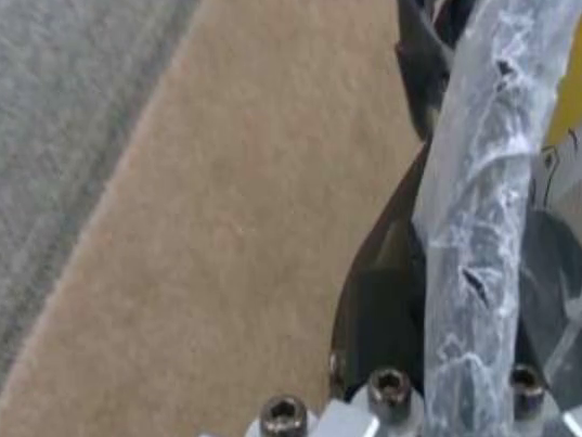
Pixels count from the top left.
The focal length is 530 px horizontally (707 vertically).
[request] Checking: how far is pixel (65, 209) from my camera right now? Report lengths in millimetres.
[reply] 442 mm.
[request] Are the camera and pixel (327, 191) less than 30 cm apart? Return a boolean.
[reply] false
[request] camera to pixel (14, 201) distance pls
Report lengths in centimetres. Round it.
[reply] 44 cm or so.
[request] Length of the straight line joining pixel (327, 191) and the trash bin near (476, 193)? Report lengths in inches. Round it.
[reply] Somewhere around 15 in.
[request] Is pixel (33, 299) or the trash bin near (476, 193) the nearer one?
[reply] The nearer one is the trash bin near (476, 193).
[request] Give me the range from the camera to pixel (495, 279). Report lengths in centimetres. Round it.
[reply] I'd say 9 cm.
